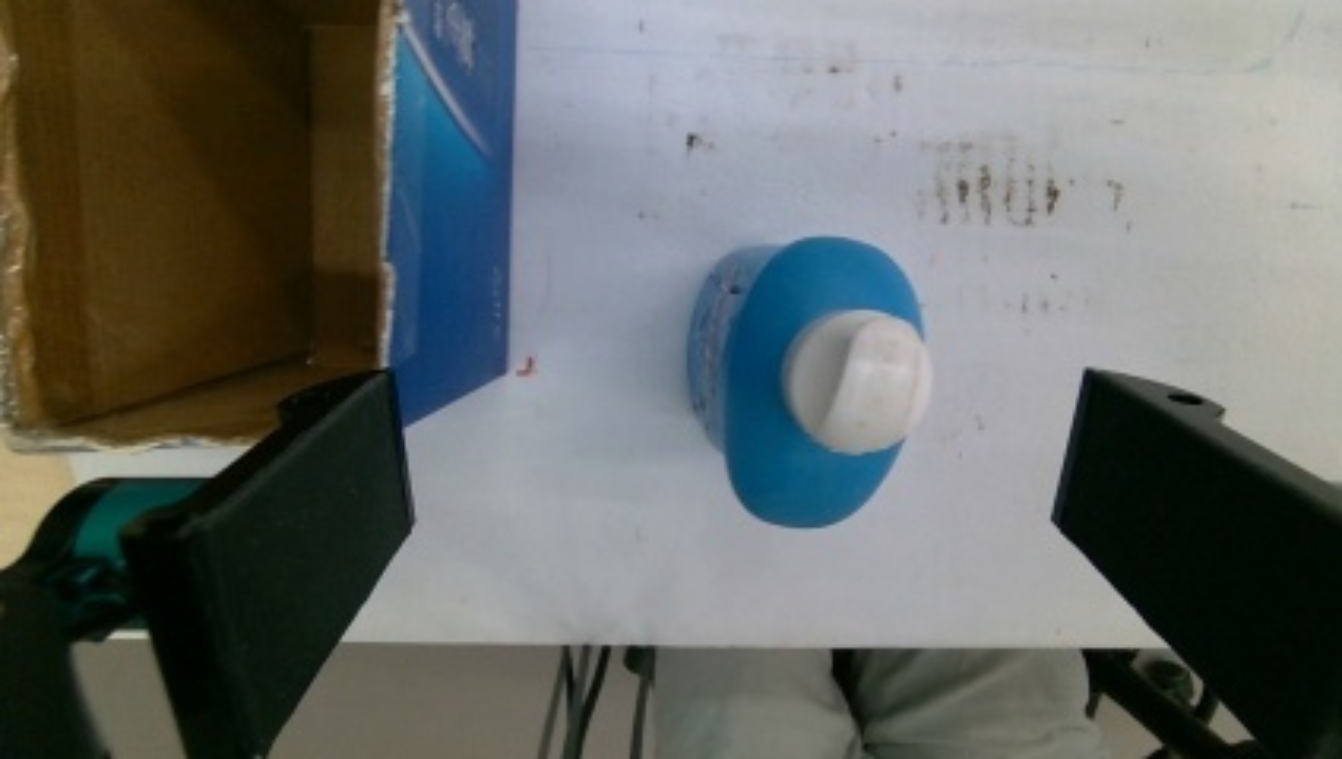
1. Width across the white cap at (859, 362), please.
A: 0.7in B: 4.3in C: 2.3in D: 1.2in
D
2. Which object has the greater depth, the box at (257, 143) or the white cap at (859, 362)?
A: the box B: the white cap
A
